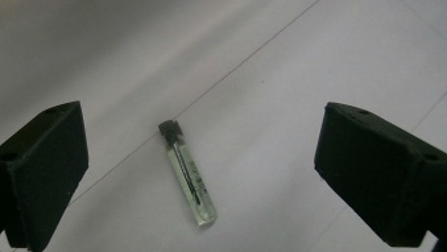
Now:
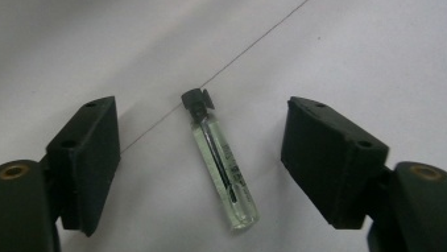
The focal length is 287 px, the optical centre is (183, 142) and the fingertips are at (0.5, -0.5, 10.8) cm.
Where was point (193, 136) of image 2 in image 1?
[167, 156]
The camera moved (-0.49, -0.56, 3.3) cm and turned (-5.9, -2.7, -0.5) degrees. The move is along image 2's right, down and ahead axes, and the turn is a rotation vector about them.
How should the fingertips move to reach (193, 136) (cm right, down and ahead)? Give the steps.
Same point in image 1: (167, 156)
Lens distortion: small
Without the rotation = (167, 156) rotated by (5.9, 2.7, 0.5) degrees = (181, 126)
Disparity in x = 181 - 193 = -12 px
Pixels from centre = 181 - 183 = -2 px
Depth = (focal length × move right - pixels from centre × move ahead) / disparity = (287 × (-0.49) - (-2) × 3.3) / (-12) = (-140.63 - (-6.6)) / (-12) = -134.03 / (-12) = 11.2 cm
Right of the camera = (x - centre x) × depth / focal length = (193 - 183) × 11.2 / 287 = 0.4 cm
Down from the camera = (y - centre y) × depth / focal length = (136 - 142) × 11.2 / 287 = -0.2 cm
From the fingertips = (right, down, depth) - fingertips = (0.4, -0.2, 11.2) - (0.5, -0.5, 10.8) = (-0.1, 0.3, 0.4) cm
Would the fingertips close on that exact spot? yes
